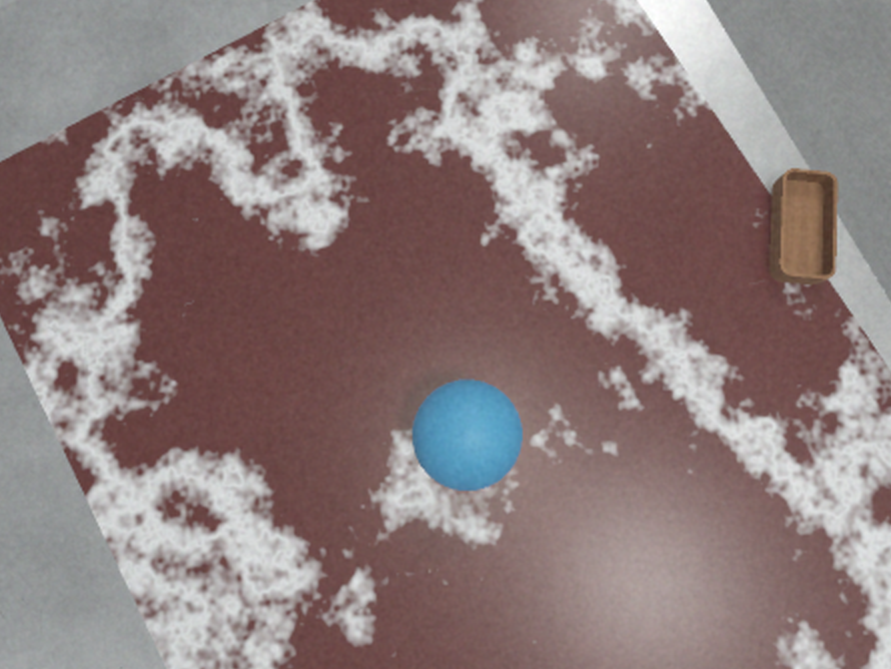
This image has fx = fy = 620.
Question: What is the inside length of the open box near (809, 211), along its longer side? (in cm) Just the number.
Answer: 6

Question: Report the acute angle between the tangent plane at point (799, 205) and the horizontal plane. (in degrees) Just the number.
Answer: 0

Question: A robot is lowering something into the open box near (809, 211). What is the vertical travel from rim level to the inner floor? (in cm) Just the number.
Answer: 1

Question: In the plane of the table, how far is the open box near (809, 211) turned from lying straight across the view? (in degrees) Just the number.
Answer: 84

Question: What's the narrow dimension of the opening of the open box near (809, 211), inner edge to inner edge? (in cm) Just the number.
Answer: 3

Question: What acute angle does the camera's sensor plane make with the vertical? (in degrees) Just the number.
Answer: 79

